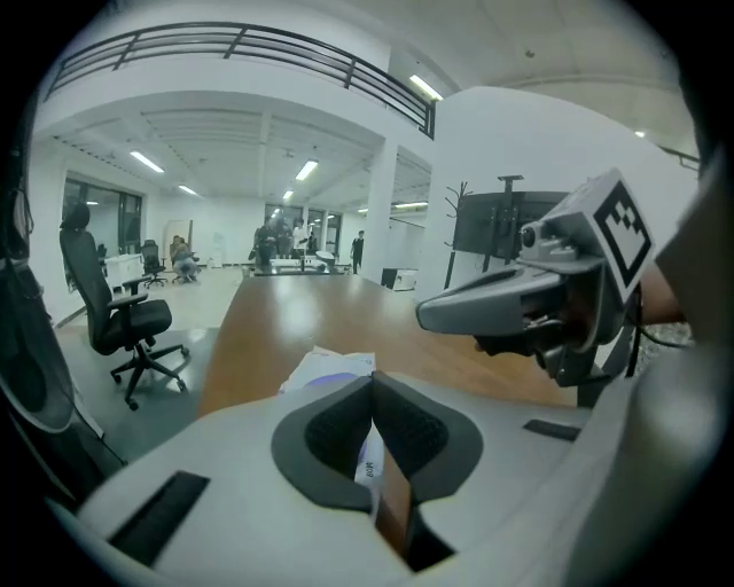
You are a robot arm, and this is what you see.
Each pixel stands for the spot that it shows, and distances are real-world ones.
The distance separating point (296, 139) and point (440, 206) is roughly 2.58 m.
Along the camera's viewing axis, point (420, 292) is 2.82 m out.
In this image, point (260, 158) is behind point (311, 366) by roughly 2.31 m.
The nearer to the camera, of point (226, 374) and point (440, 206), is point (226, 374).
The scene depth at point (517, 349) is 0.12 m.
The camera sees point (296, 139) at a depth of 2.18 m.
